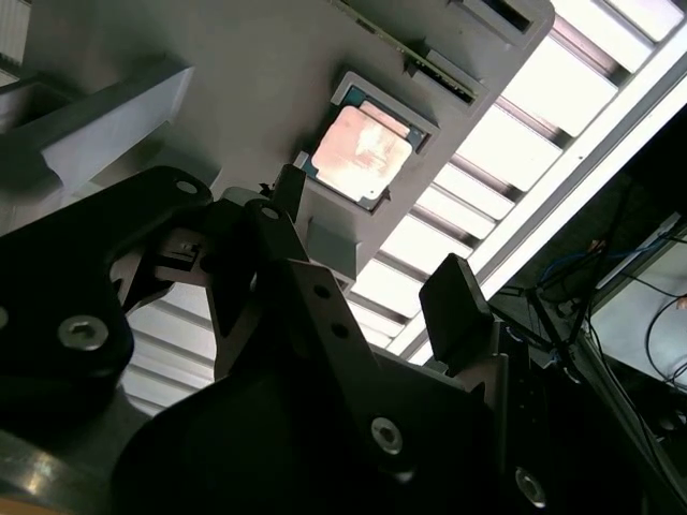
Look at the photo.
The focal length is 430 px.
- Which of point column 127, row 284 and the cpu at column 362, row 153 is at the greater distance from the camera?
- The cpu at column 362, row 153
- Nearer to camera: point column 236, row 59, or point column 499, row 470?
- Point column 499, row 470
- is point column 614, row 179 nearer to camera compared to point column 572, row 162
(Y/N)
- N
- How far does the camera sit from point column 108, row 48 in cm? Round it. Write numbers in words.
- Twenty-one centimetres
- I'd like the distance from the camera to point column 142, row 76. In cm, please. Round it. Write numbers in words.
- Eighteen centimetres
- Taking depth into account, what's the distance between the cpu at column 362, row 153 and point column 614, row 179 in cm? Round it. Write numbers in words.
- One hundred seventeen centimetres
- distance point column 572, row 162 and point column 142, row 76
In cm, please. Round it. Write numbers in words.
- Twenty-three centimetres
